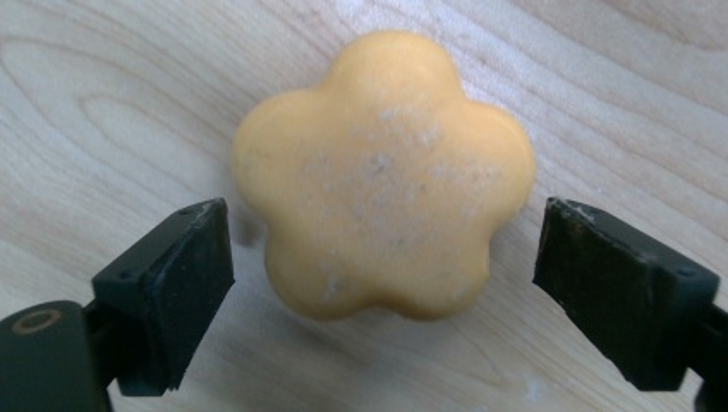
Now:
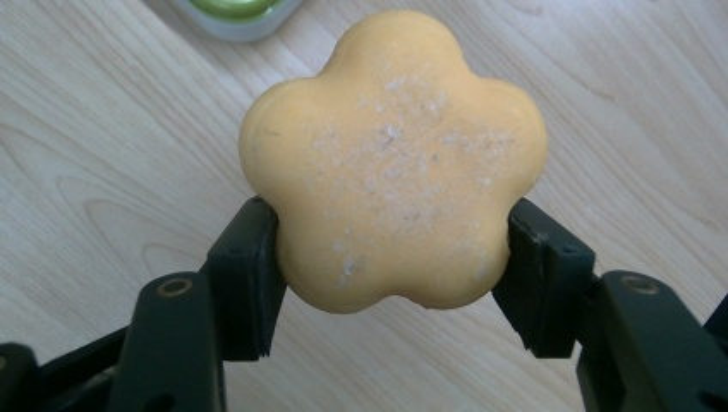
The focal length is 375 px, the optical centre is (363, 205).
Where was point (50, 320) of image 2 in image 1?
out of view
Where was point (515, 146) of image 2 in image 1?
moved
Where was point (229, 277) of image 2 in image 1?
on the gripper
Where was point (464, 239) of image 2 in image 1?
moved
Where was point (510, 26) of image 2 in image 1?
out of view
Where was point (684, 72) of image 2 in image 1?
out of view
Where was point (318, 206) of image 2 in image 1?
moved
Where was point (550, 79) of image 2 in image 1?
out of view
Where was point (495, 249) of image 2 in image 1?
moved
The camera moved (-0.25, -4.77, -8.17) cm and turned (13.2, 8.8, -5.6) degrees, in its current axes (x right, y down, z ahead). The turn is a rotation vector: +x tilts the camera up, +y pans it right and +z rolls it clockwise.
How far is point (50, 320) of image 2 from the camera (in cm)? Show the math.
In image 1: out of view, so can't triangulate
Depth by eye ≈ 16.0 cm
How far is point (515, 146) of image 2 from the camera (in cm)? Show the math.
In image 1: it moved, so can't triangulate
Depth by eye ≈ 7.0 cm
